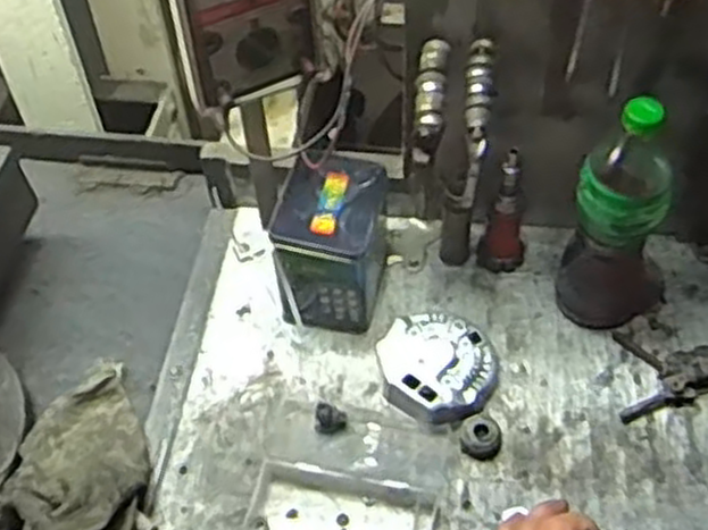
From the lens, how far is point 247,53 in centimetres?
76.4

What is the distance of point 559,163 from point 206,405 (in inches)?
16.72

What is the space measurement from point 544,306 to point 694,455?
0.20 meters

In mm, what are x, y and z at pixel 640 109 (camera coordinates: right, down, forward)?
(231, -126, 715)

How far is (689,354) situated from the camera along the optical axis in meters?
0.88

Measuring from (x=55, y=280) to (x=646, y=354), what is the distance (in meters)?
0.66

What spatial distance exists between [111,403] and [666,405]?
543 millimetres

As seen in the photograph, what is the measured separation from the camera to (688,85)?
80.9 centimetres

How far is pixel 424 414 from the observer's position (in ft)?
2.74

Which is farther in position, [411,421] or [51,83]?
[51,83]

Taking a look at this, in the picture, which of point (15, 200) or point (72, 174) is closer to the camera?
point (15, 200)

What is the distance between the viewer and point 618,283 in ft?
2.99

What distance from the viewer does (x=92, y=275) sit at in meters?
1.06

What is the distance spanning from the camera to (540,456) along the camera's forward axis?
83.4cm

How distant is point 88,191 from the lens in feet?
3.69

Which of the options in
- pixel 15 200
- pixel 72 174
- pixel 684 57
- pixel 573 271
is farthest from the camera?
pixel 72 174

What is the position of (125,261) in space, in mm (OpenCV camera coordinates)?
(-270, -4, 1063)

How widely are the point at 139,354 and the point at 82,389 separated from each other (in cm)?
7.4

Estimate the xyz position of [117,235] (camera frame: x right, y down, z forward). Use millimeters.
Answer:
(-287, -36, 1089)

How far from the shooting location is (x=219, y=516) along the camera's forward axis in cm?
81.6

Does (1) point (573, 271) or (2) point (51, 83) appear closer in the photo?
(1) point (573, 271)

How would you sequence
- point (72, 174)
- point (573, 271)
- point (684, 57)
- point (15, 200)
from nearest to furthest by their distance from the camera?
point (684, 57), point (573, 271), point (15, 200), point (72, 174)

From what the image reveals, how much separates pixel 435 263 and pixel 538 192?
137 millimetres
